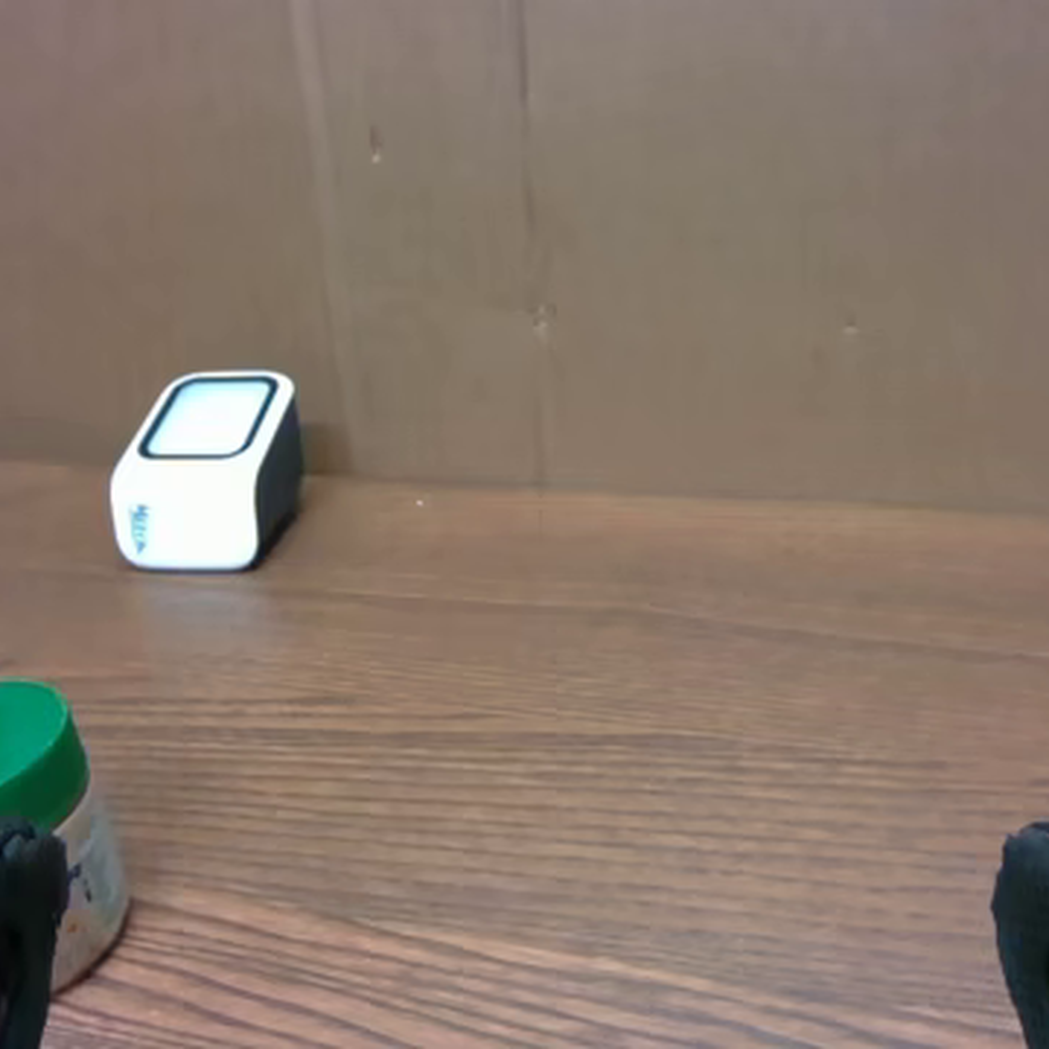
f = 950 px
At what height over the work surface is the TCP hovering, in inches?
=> 7.3 inches
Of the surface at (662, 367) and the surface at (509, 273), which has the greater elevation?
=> The surface at (509, 273)
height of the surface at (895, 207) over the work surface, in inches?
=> 7.3 inches
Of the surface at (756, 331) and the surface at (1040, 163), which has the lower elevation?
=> The surface at (756, 331)
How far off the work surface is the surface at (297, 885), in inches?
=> 0.0 inches
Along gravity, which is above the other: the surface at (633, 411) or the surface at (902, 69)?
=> The surface at (902, 69)
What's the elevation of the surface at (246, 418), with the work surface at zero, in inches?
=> 3.0 inches
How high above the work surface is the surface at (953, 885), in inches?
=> 0.0 inches
